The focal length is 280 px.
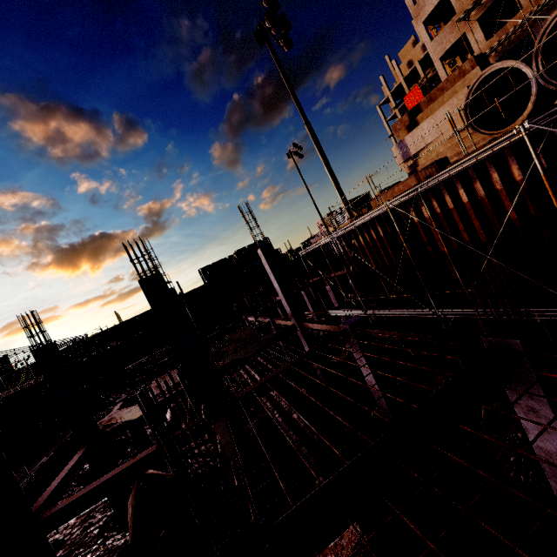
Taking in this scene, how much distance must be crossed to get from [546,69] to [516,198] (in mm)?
2788

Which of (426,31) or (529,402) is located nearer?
(529,402)

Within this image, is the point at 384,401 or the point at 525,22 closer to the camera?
the point at 384,401

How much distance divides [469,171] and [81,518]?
20.8 m

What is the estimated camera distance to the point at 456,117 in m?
10.7

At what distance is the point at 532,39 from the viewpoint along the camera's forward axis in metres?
25.5

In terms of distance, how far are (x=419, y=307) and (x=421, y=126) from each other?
26.1 feet

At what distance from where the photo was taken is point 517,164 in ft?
23.0

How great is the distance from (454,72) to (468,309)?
958 centimetres

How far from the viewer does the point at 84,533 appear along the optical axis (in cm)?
1148

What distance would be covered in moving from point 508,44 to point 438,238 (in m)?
26.8

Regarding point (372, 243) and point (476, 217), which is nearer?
point (476, 217)

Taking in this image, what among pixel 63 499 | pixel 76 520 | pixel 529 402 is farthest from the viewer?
pixel 63 499

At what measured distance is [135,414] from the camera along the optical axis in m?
11.4

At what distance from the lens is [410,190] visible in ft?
26.6

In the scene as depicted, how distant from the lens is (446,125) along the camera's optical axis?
1120 cm

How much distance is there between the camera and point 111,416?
13.1 meters

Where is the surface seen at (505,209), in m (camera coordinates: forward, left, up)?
(7.81, -6.36, 1.94)

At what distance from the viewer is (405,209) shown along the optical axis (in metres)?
10.7

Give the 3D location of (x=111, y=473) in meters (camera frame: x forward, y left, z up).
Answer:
(6.98, 4.18, -4.90)

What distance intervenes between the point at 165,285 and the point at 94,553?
10583 millimetres

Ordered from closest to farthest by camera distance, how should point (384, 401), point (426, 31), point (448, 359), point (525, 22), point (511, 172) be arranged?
point (511, 172) < point (384, 401) < point (448, 359) < point (525, 22) < point (426, 31)

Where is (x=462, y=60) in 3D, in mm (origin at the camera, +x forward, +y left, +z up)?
(30141, -19921, 23594)
